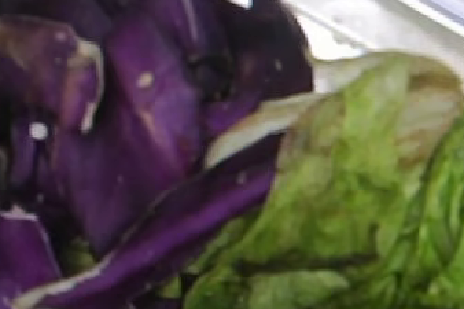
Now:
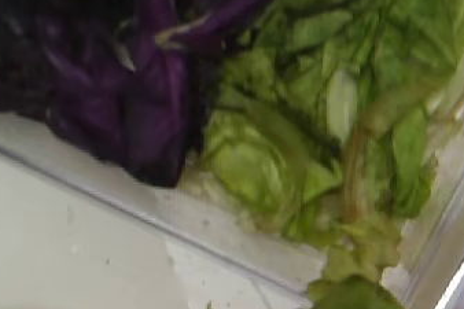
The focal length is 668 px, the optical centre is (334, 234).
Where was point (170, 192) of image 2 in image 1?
out of view
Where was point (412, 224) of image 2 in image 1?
out of view
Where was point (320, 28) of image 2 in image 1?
[295, 293]
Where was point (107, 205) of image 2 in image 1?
out of view
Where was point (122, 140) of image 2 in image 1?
out of view
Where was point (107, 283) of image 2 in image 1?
out of view
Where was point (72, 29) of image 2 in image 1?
out of view
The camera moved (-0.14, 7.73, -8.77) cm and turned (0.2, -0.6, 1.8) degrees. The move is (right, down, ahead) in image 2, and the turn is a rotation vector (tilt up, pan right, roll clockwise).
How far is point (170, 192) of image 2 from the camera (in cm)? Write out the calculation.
Match in image 1: out of view, so can't triangulate
Estimated depth ≈ 24.9 cm
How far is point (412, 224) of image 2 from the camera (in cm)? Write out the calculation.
Match in image 1: out of view, so can't triangulate
Estimated depth ≈ 24.6 cm
